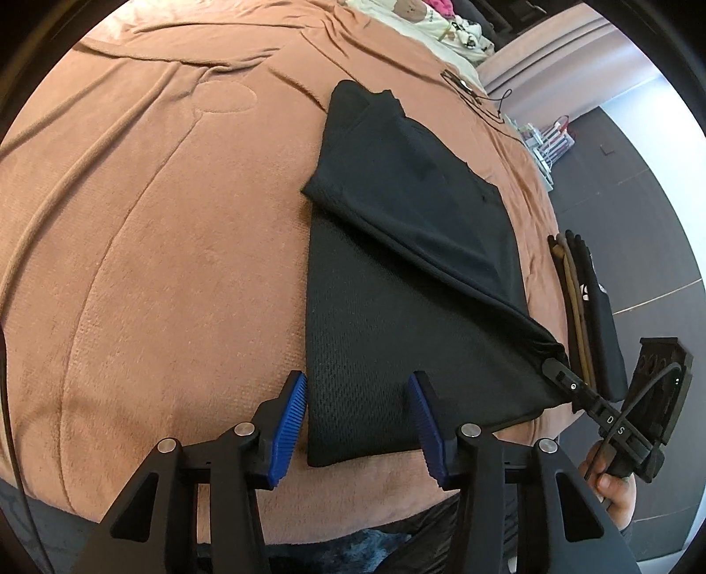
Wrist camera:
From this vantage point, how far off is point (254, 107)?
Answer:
Approximately 14.4 cm.
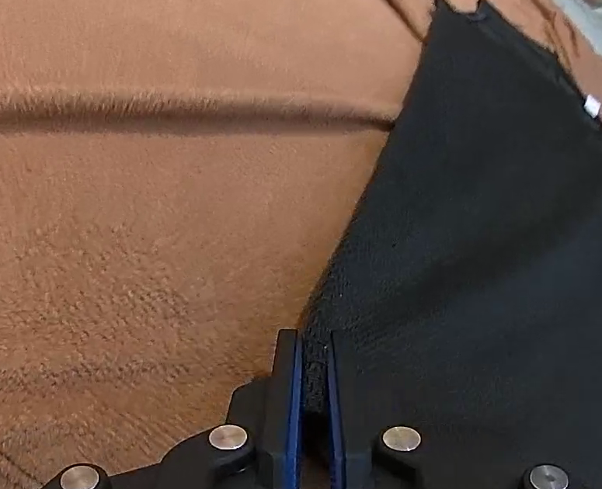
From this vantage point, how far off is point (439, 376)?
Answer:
Approximately 14.9 cm.
